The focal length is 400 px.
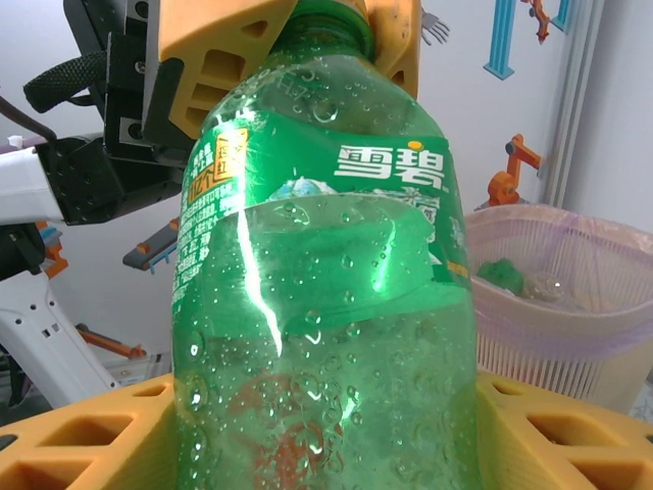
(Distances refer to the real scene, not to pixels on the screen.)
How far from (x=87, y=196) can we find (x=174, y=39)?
0.20m

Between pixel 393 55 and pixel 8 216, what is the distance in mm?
328

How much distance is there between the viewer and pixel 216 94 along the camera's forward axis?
11.2cm

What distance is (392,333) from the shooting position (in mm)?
61

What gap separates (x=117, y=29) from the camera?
209mm

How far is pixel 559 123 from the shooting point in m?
0.75

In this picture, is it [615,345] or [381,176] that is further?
[615,345]

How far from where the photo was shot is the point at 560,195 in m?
0.80

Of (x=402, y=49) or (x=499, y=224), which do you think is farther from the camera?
(x=499, y=224)

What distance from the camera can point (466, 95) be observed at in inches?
27.80

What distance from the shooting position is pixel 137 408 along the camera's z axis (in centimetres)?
7.2

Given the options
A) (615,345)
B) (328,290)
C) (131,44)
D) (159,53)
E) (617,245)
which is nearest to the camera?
(328,290)

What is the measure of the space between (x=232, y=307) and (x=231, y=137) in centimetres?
3.1

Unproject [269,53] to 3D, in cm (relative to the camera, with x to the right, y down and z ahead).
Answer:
(-1.4, -4.7, 9.8)

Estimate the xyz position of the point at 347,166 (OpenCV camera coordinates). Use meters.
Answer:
(0.003, -0.013, 0.069)

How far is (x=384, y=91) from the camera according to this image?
3.22 inches

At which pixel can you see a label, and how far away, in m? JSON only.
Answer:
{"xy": [393, 169], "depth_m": 0.070}

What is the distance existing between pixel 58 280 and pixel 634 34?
1050 millimetres

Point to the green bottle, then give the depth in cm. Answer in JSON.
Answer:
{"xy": [327, 306], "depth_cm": 6.1}
